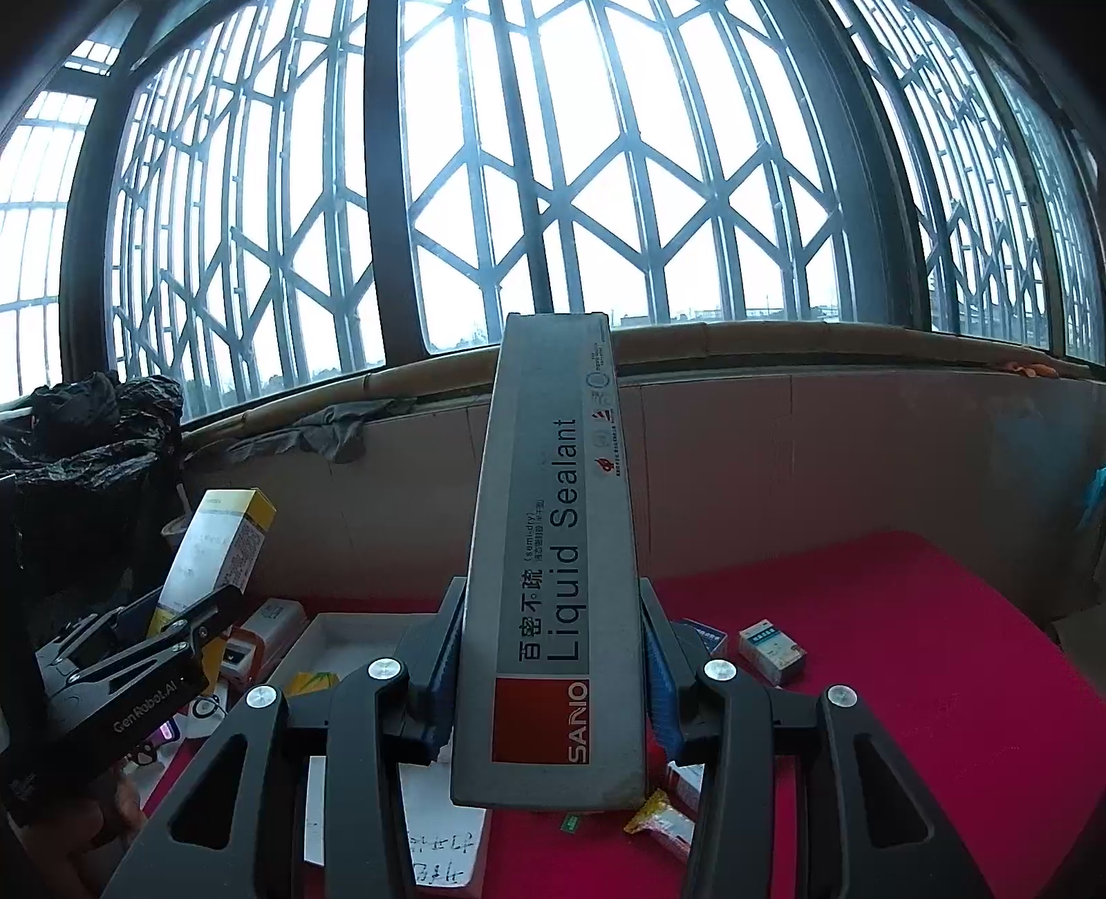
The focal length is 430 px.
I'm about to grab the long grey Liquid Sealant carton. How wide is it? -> Measured across, the long grey Liquid Sealant carton comes to 42 mm.
